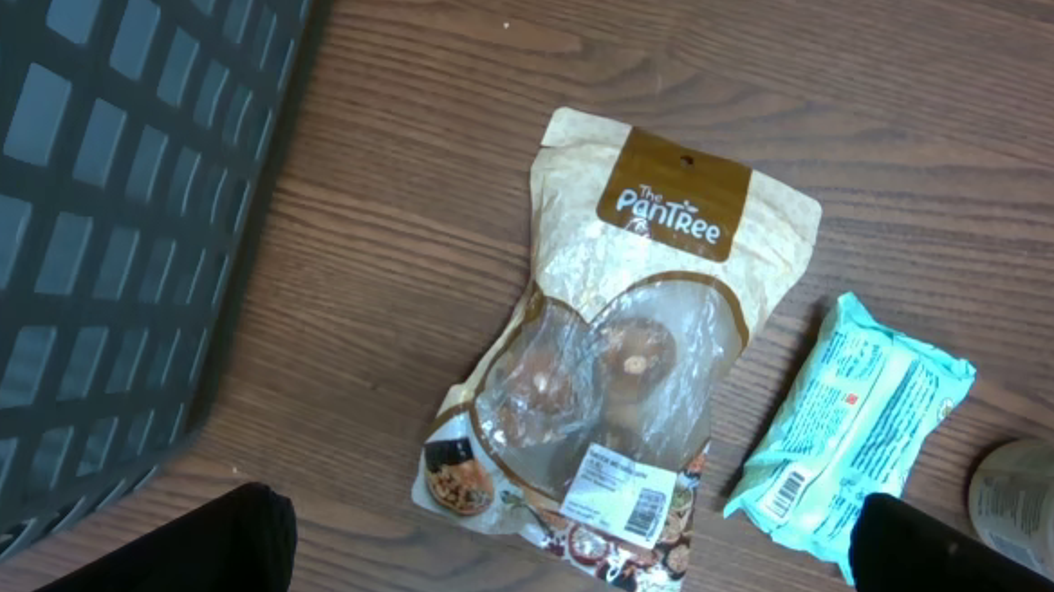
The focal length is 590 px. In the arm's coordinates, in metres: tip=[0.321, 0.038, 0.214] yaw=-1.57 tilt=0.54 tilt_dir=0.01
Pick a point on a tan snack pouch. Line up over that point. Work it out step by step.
Tan snack pouch: pixel (562, 457)
Going straight down, the gripper lands at: (565, 414)
Gap right in the picture ≈ -0.001 m
Gap up in the picture ≈ -0.021 m
Picture right, in the arm's axes = (cos(yaw), sin(yaw)) = (cos(-1.57), sin(-1.57)) = (0.001, -1.000)
Picture up, in the arm's axes = (-sin(yaw), cos(yaw)) = (1.000, 0.001)
Move = gap right · picture right + gap up · picture up = -0.001 · (0.001, -1.000) + (-0.021) · (1.000, 0.001) = (-0.021, 0.001) m
New position = tip + move = (0.321, 0.038) + (-0.021, 0.001) = (0.300, 0.039) m
Distance to move = √((-0.021)² + 0.001²) = 0.021 m
Lined up before moving (within 0.02 m)? 0.021 ≥ 0.02, so no
